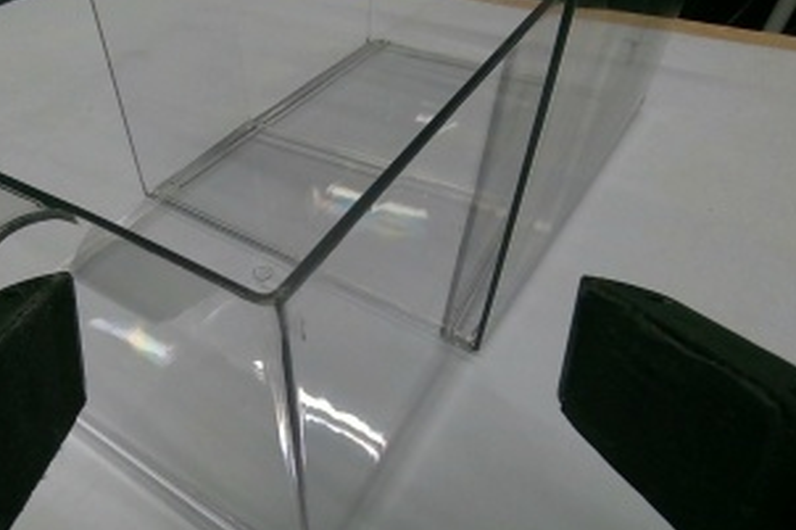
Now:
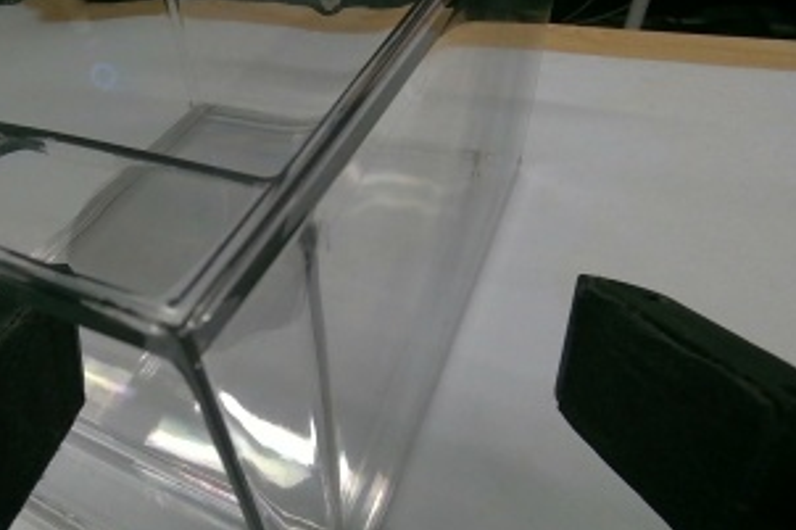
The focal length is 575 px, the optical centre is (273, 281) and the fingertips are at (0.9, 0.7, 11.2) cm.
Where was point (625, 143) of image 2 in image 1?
[734, 101]
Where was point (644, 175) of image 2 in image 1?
[746, 123]
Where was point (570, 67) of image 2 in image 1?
[695, 45]
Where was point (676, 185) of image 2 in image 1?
[772, 132]
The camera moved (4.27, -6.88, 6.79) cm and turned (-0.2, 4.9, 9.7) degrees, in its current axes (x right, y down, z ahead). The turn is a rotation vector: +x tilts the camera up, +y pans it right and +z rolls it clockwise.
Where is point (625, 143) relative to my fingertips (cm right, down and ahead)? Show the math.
In image 1: (734, 101)
Lens distortion: small
With the camera's turn undone = (734, 101) rotated by (0.2, -4.9, -9.7) degrees = (625, 43)
Shift in y = 43 - 143 = -100 px
Pixels from centre = 43 - 281 = -238 px
Depth = (focal length * move down - pixels from centre * move ahead) / shift = (575 * (-6.88) - (-238) * 6.79) / (-100) = (-3956 - (-1616.02)) / (-100) = -2339.98 / (-100) = 23.4 cm
Right of the camera: about 14.5 cm
Down from the camera: about -5.7 cm
From the fingertips = (right, down, depth) - fingertips = (14.5, -5.7, 23.4) - (0.9, 0.7, 11.2) = (13.6, -6.4, 12.2) cm
Is that point where the fingertips would close? no
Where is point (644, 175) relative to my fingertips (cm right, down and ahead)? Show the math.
In image 1: (746, 123)
Lens distortion: small
With the camera's turn undone = (746, 123) rotated by (0.2, -4.9, -9.7) degrees = (639, 62)
Shift in y = 62 - 175 = -113 px
Pixels from centre = 62 - 281 = -219 px
Depth = (focal length * move down - pixels from centre * move ahead) / shift = (575 * (-6.88) - (-219) * 6.79) / (-113) = (-3956 - (-1487.01)) / (-113) = -2468.99 / (-113) = 21.8 cm
Right of the camera: about 14.2 cm
Down from the camera: about -4.1 cm
From the fingertips = (right, down, depth) - fingertips = (14.2, -4.1, 21.8) - (0.9, 0.7, 11.2) = (13.3, -4.8, 10.6) cm
Is that point where the fingertips would close? no
